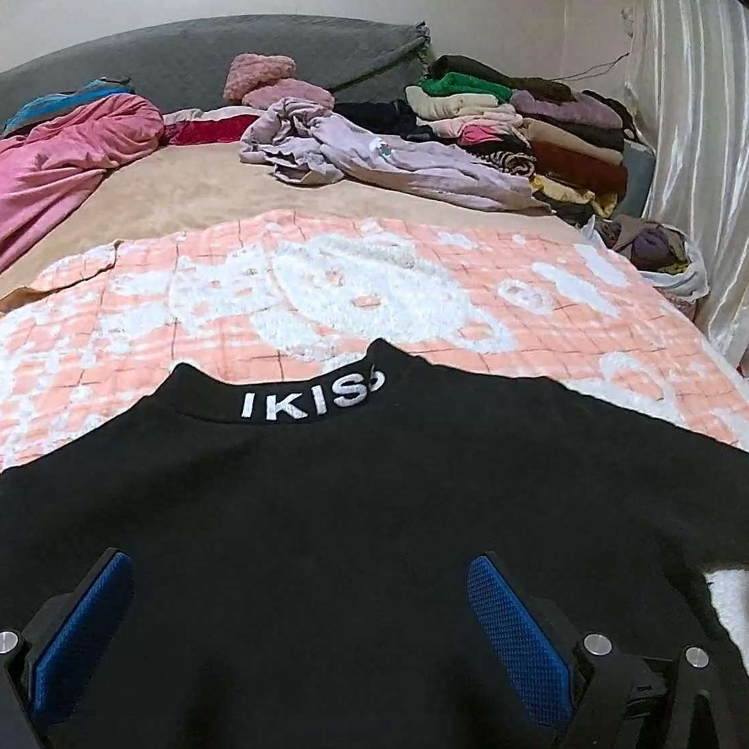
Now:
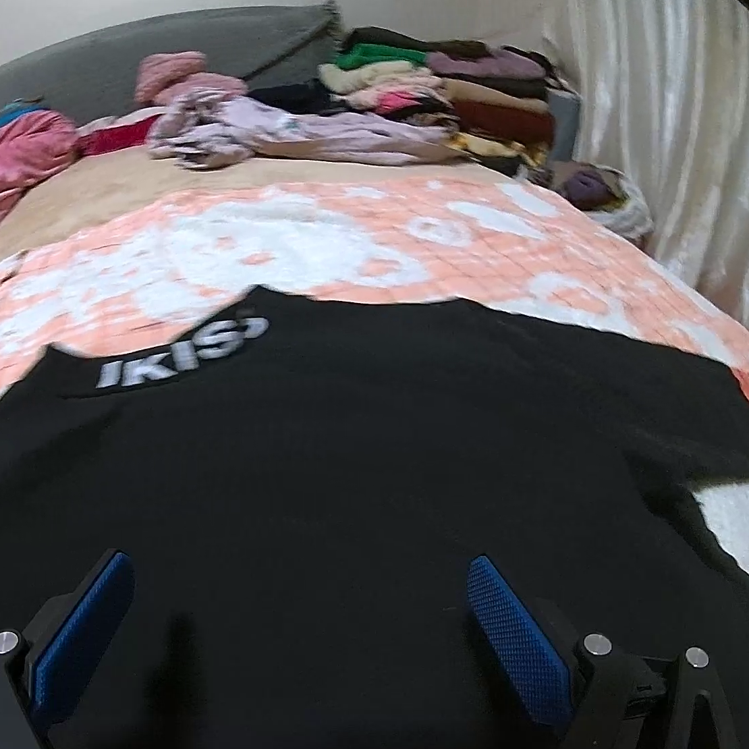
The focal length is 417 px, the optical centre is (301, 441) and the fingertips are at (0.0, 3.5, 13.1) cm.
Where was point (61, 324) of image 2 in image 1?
[174, 333]
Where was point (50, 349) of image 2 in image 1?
[185, 366]
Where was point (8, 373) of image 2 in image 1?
[127, 377]
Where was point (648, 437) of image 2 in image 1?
[675, 521]
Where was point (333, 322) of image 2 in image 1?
[442, 388]
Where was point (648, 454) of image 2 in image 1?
[670, 533]
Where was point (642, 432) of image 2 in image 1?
[671, 517]
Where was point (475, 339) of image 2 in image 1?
[551, 417]
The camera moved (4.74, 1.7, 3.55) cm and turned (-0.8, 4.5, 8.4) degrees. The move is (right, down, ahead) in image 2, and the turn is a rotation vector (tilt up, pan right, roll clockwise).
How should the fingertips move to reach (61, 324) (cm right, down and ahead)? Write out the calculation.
Match in image 1: (174, 333)
Lens distortion: too large to triangulate
Depth ≈ 27.6 cm
Right of the camera ≈ -18.7 cm
Down from the camera ≈ -9.1 cm
From the fingertips = (right, down, depth) - fingertips = (-18.7, -9.1, 27.6) - (0.0, 3.5, 13.1) = (-18.7, -12.6, 14.5) cm
Between the fingers? no
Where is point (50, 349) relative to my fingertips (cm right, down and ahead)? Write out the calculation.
Match in image 1: (185, 366)
Lens distortion: too large to triangulate
Depth ≈ 20.2 cm
Right of the camera ≈ -14.4 cm
Down from the camera ≈ -5.2 cm
From the fingertips = (right, down, depth) - fingertips = (-14.4, -5.2, 20.2) - (0.0, 3.5, 13.1) = (-14.4, -8.7, 7.1) cm
Between the fingers? no
